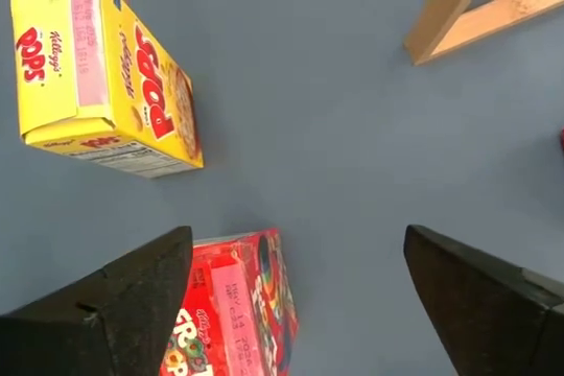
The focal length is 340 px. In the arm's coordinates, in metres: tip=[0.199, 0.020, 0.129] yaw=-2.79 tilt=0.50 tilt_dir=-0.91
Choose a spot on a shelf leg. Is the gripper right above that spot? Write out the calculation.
Shelf leg: pixel (465, 25)
Spot straight below the gripper: (320, 230)
Error right in the image ≈ 0.103 m
Error up in the image ≈ 0.141 m
Image right, in the arm's axes = (cos(yaw), sin(yaw)) = (cos(-2.79), sin(-2.79)) = (-0.939, -0.344)
Image up, in the arm's axes = (-sin(yaw), cos(yaw)) = (0.344, -0.939)
Move = error right × image right + error up × image up = 0.103 × (-0.939, -0.344) + 0.141 × (0.344, -0.939) = (-0.048, -0.168) m
Goal = tip + move = (0.199, 0.020) + (-0.048, -0.168) = (0.151, -0.148) m
Distance to move = √((-0.048)² + (-0.168)²) = 0.175 m
Lined up (within 0.02 m)? 0.175 ≥ 0.02, so no
